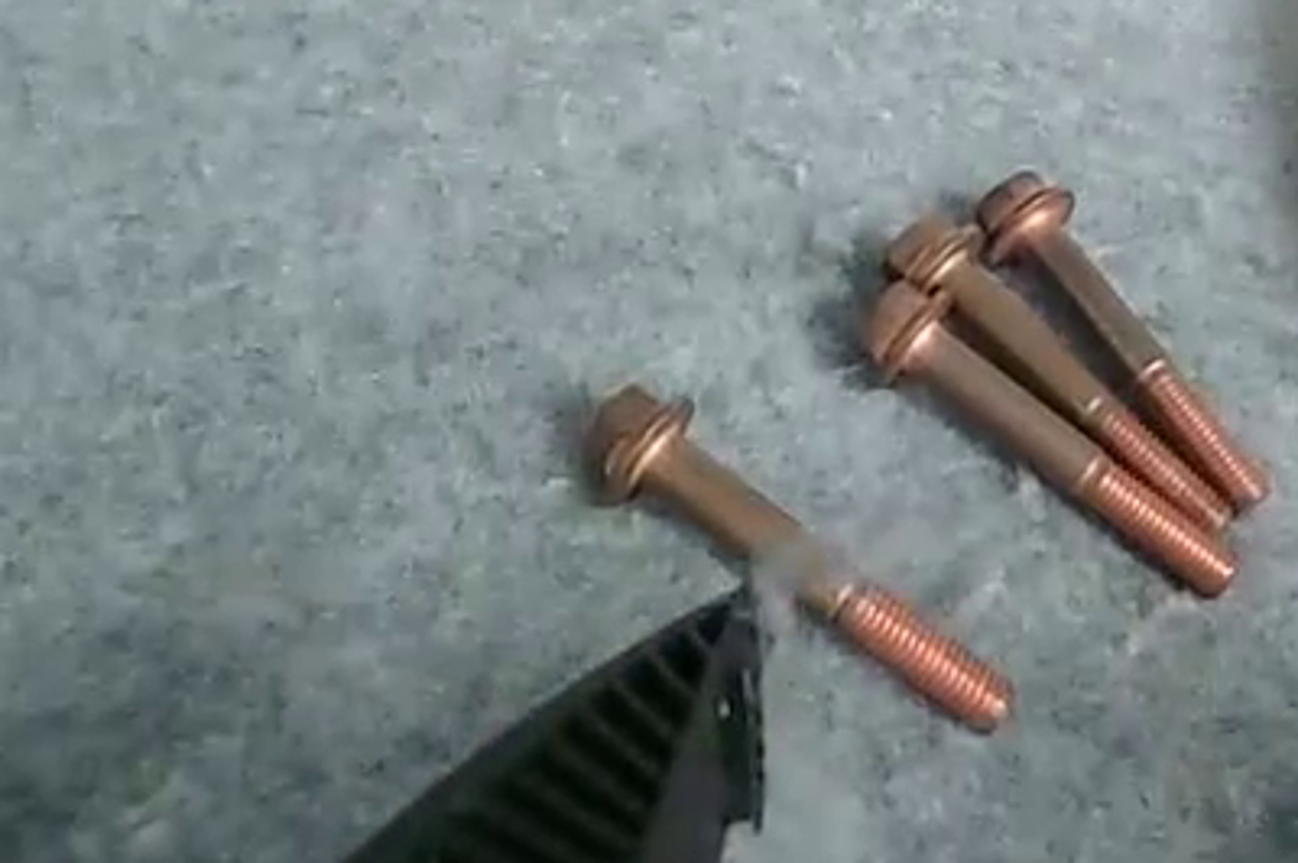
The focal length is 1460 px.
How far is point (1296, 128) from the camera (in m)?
0.339
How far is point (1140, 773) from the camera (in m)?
0.220
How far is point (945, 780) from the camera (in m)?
0.211
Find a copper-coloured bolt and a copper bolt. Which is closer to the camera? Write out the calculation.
Copper-coloured bolt: pixel (640, 446), depth ≈ 22.2 cm
Copper bolt: pixel (1023, 215), depth ≈ 27.5 cm
Compare the depths: 22.2 < 27.5
Closer to the camera: copper-coloured bolt
